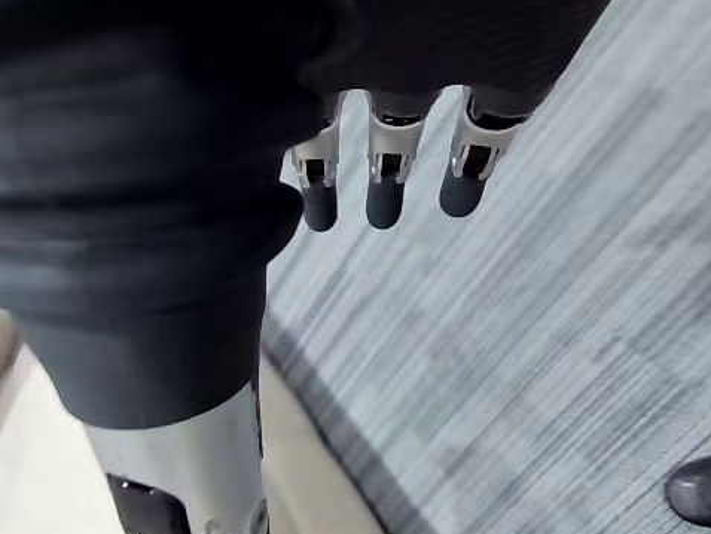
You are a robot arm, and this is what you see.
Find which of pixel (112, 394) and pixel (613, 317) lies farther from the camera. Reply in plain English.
Probably pixel (613, 317).

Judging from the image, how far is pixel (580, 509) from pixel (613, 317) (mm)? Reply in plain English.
Around 226 millimetres, point to point.

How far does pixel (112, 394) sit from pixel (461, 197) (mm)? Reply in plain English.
Best guess: 143 millimetres.

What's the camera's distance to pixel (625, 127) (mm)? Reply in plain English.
615 millimetres, roughly.

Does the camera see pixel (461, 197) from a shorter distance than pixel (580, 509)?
yes

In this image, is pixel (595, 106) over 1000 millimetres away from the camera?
no

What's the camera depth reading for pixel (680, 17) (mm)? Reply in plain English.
Approximately 618 millimetres.

